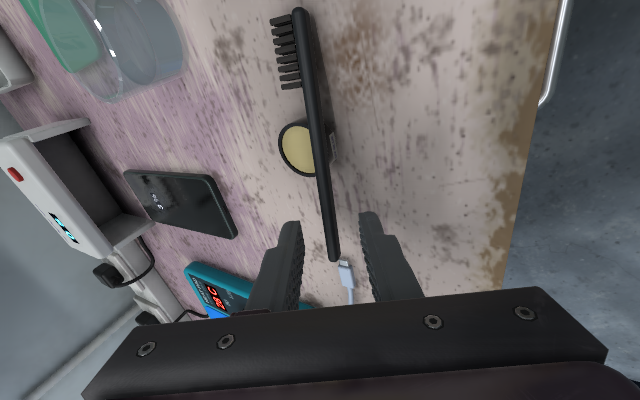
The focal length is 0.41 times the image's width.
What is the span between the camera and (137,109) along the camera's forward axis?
25.2 cm

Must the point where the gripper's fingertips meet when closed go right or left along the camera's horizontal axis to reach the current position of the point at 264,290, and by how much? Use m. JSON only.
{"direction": "left", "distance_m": 0.027}

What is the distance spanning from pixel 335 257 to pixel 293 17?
13.1 centimetres

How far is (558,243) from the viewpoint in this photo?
0.871 m

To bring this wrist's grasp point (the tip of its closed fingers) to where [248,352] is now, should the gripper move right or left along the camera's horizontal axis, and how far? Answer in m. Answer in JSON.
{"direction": "left", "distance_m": 0.023}

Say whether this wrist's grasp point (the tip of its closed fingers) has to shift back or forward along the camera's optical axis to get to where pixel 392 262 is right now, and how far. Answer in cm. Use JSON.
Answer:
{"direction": "back", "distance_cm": 5.4}

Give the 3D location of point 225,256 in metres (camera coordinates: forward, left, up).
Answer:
(0.331, 0.114, -0.068)

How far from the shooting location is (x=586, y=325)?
0.978m

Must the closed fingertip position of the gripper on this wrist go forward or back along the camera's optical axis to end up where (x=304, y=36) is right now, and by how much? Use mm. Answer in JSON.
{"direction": "back", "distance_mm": 32}

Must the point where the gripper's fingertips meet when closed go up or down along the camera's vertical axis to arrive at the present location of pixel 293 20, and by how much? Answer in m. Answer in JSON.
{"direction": "up", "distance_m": 0.103}

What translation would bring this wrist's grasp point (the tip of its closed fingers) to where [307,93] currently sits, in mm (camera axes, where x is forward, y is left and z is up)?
(-23, 13, 72)

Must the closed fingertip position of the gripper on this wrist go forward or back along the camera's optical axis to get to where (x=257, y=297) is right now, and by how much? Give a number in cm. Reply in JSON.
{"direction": "back", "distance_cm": 6.2}

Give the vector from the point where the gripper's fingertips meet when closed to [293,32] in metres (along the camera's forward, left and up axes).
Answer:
(-0.027, 0.020, 0.101)

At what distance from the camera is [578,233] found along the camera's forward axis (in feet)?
2.716

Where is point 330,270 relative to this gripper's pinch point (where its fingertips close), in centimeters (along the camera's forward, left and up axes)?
(8.2, -0.3, -4.4)

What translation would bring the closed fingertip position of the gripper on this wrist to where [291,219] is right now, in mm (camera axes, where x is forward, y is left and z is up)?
(69, 30, 2)

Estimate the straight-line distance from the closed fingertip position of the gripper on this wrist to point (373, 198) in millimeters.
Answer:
38

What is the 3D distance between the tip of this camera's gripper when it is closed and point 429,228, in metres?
0.062
